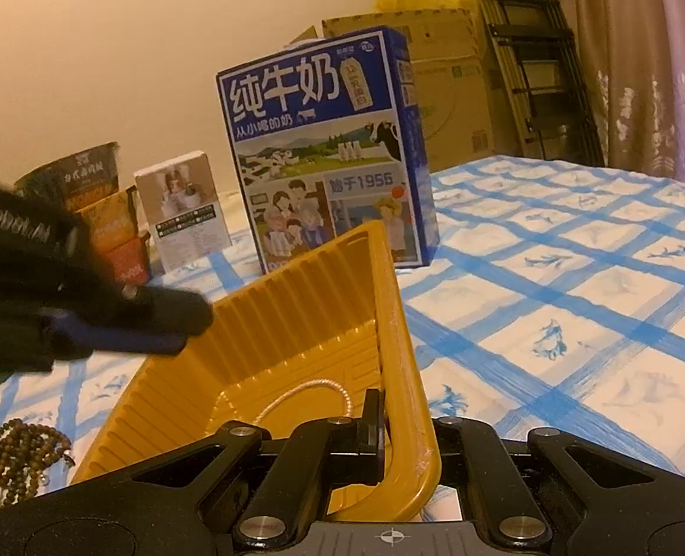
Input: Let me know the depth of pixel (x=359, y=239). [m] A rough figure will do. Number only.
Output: 0.32
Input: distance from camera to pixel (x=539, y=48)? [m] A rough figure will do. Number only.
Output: 1.47
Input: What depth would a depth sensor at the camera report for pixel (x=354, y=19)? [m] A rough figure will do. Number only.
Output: 0.84
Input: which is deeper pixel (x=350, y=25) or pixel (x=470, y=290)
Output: pixel (x=350, y=25)
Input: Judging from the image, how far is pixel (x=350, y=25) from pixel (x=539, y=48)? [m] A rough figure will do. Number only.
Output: 1.06
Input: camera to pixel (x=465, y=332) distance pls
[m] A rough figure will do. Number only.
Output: 0.36
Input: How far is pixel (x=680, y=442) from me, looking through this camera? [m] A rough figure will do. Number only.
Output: 0.19
